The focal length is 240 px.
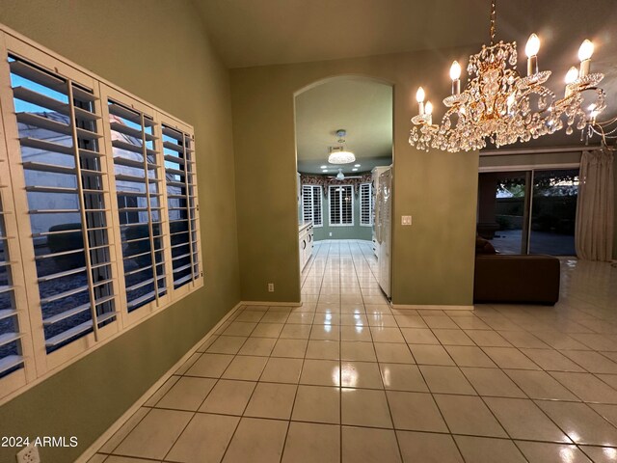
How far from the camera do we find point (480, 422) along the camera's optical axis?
1.46 meters

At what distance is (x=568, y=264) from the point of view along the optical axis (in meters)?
5.21

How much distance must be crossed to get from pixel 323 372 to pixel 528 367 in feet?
5.40

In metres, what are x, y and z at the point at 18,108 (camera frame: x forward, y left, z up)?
(1.05, 1.27, 0.54)

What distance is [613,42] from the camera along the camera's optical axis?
2445 mm

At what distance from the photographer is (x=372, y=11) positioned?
7.30 feet

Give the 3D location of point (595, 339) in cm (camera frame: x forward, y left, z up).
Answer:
(232, -276, -103)

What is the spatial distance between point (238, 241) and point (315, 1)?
261 centimetres

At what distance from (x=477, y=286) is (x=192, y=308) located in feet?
11.2

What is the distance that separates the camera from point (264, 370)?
6.43 ft

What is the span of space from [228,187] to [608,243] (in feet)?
26.7

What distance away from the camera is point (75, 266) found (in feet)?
4.15

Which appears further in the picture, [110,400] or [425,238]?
[425,238]

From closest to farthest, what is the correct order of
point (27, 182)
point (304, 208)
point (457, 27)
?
point (27, 182) < point (457, 27) < point (304, 208)

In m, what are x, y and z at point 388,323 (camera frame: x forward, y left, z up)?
(2.72, -0.90, -1.04)

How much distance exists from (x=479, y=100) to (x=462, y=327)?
7.17ft

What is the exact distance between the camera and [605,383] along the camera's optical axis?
5.71 feet

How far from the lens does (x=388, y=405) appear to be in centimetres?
160

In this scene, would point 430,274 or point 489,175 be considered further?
point 489,175

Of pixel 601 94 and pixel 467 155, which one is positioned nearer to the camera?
pixel 601 94

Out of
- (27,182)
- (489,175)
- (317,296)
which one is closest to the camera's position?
(27,182)

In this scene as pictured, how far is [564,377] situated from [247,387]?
2371mm

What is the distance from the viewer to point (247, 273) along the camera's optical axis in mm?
3256
